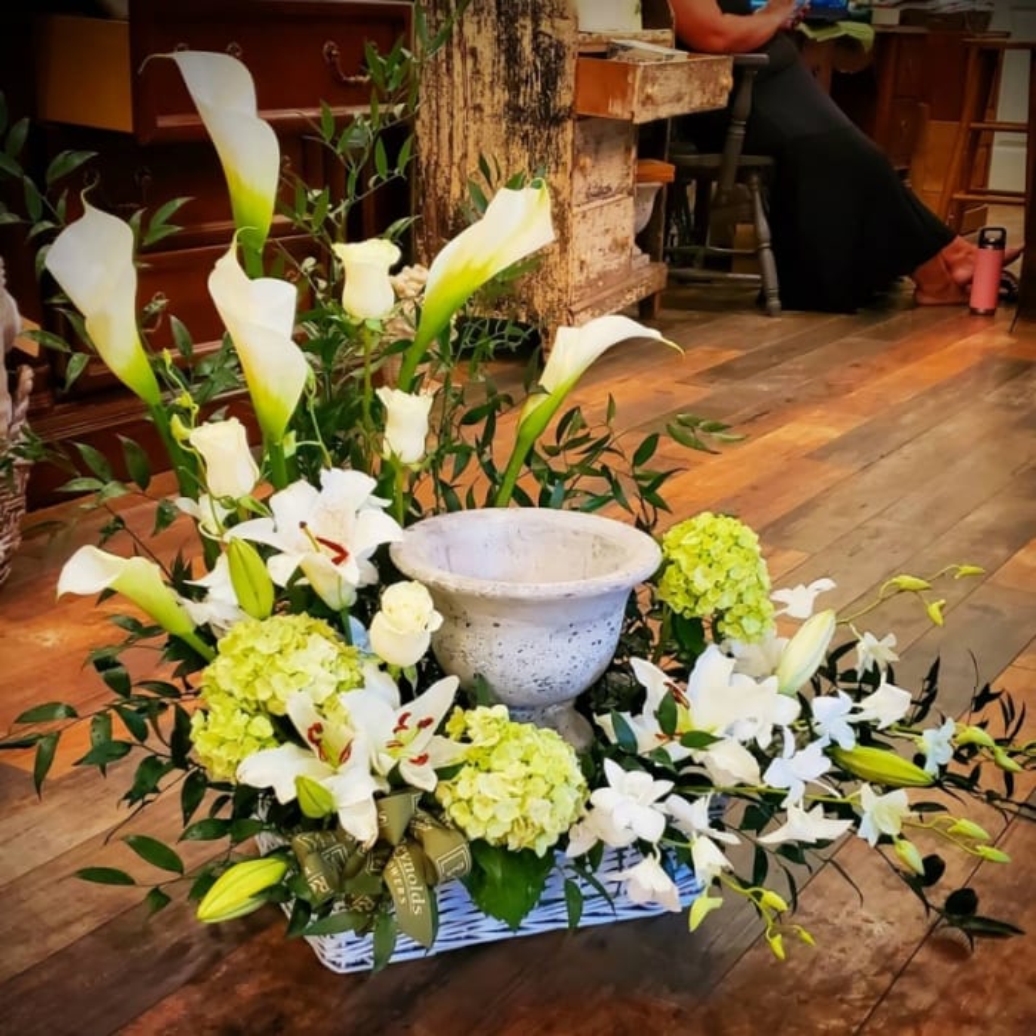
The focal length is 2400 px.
Judge whether the stone urn lies more than 10 feet away from the camera.
1) No
2) Yes
Answer: 1
Depth check: is the point at [996, 663] in front of the wicker basket seen at [492, 928] from the camera's point of view?
1) Yes
2) No
Answer: 2
More than 10 feet between the camera and the white calla lily seen at [480, 261]?
1) Yes
2) No
Answer: 2
